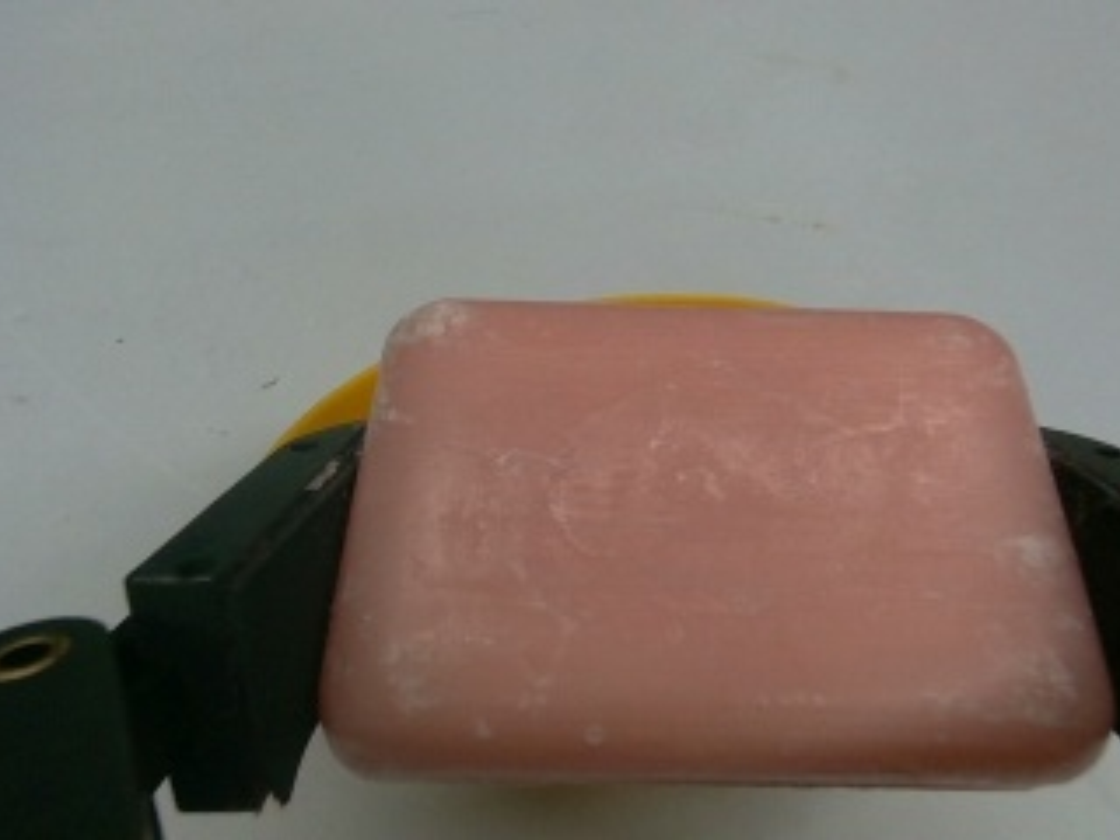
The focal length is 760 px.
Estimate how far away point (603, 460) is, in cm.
7.8
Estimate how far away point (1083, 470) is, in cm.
8.1
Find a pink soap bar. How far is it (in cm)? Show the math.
Position in the image: (712, 568)
Endpoints: (346, 538), (1067, 549)
Apparent span = sqrt((1067 - 346)**2 + (549 - 538)**2) = 721 px
True span ~ 7.2 cm
Distance = focal length * true span / apparent span = 760 * 7.2 / 721 = 7.6 cm
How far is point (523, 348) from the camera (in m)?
0.084
